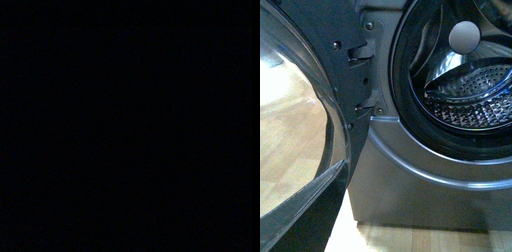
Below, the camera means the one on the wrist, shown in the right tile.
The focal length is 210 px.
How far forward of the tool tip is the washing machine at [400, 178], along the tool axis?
0.294 metres

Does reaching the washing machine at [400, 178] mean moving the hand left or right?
Left

